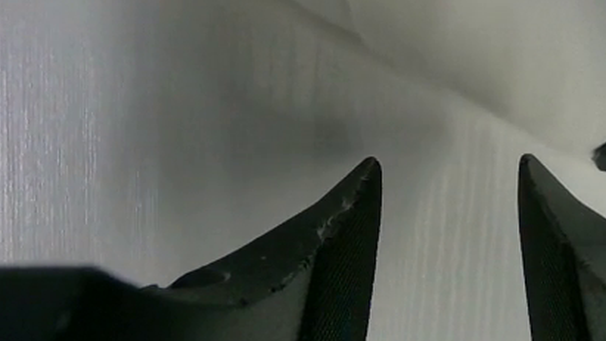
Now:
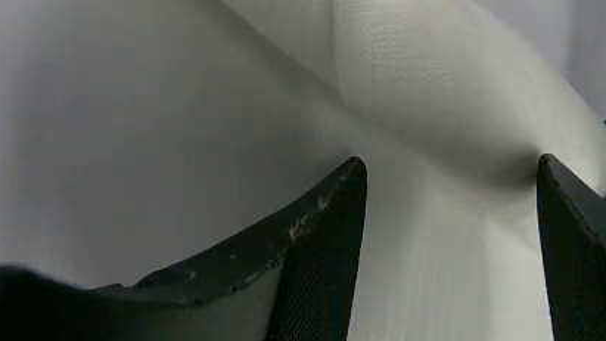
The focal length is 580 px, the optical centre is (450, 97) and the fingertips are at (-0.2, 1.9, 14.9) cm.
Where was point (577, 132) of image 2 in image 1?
out of view
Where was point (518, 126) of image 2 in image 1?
[544, 68]
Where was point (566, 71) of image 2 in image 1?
out of view
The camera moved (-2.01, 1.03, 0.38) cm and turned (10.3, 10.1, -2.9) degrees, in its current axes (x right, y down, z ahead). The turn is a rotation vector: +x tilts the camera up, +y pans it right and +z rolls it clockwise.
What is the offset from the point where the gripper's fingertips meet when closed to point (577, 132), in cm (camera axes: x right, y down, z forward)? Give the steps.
In image 1: out of view, so can't triangulate
Depth by eye ≈ 16.3 cm
Right of the camera = (x − centre x) × depth ÷ focal length = (577 − 450) × 16.3 ÷ 580 = 3.6 cm
Down from the camera = (y − centre y) × depth ÷ focal length = (132 − 97) × 16.3 ÷ 580 = 1.0 cm
Offset = (right, down, depth) − fingertips = (3.6, 1.0, 16.3) − (-0.2, 1.9, 14.9) = (3.8, -0.9, 1.4) cm
If I closed now, would that point be between the fingertips? no
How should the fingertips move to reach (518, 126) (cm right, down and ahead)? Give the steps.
In image 1: (544, 68)
Lens distortion: small
Corrected for the turn = (544, 68) rotated by (-10.3, -10.1, 2.9) degrees = (440, 175)
Shift in x = 440 − 518 = -78 px
Pixels from centre = 440 − 450 = -10 px
Depth = (focal length × move right − pixels from centre × move ahead) ÷ shift = (580 × (-2.01) − (-10) × 0.38) ÷ (-78) = (-1165.8 − (-3.8)) ÷ (-78) = -1162 ÷ (-78) = 14.9 cm
Right of the camera = (x − centre x) × depth ÷ focal length = (518 − 450) × 14.9 ÷ 580 = 1.7 cm
Down from the camera = (y − centre y) × depth ÷ focal length = (126 − 97) × 14.9 ÷ 580 = 0.7 cm
Offset = (right, down, depth) − fingertips = (1.7, 0.7, 14.9) − (-0.2, 1.9, 14.9) = (1.9, -1.2, 0.0) cm
If I closed now, would that point be between the fingertips? maybe
